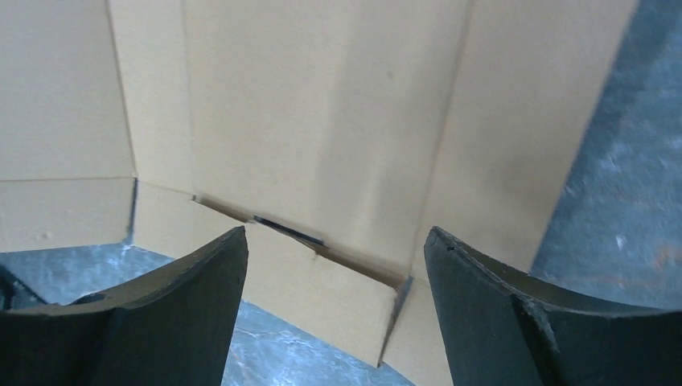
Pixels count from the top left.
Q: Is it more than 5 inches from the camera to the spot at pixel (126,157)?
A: Yes
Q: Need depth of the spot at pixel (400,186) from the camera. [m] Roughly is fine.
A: 0.22
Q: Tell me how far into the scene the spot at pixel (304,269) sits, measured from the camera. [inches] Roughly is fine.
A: 10
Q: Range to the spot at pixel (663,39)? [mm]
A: 164
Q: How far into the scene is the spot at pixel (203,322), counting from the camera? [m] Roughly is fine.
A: 0.10
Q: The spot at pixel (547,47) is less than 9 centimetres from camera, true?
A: No
